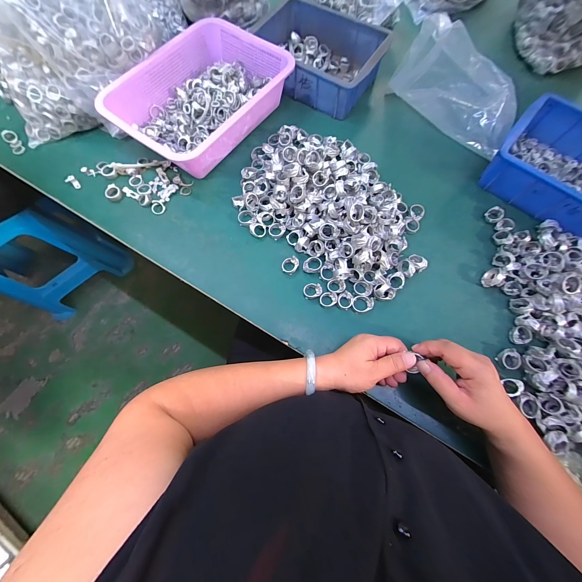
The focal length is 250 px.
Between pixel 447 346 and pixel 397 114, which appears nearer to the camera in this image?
pixel 447 346

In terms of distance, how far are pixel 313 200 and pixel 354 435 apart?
0.330m

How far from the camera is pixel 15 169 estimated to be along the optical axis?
0.462 metres

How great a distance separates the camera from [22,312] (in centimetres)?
111.4

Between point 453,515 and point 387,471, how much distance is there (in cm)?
5.8

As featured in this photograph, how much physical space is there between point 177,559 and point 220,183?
481 millimetres

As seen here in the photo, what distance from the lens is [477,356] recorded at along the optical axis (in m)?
0.280

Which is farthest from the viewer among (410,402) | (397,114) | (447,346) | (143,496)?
(397,114)

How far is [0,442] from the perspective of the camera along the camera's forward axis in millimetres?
963

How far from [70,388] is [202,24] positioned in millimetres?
1288

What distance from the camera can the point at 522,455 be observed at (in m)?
0.270

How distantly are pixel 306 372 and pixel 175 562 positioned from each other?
0.194 meters

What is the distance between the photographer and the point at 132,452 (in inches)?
7.79

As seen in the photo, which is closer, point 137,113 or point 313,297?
point 313,297

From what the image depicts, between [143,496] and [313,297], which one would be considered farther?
[313,297]

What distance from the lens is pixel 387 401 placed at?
0.351 m

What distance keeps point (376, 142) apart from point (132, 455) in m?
0.596

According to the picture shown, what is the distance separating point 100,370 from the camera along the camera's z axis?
41.13 inches

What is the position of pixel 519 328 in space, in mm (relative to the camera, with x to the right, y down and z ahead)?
(342, 56, 375)

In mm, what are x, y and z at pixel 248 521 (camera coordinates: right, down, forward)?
(-26, 141, 153)

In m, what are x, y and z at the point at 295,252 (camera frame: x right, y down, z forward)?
(0.007, -0.063, 0.415)

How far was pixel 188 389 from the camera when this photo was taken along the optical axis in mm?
270

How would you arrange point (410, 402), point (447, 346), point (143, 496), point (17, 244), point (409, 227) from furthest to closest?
1. point (17, 244)
2. point (409, 227)
3. point (410, 402)
4. point (447, 346)
5. point (143, 496)
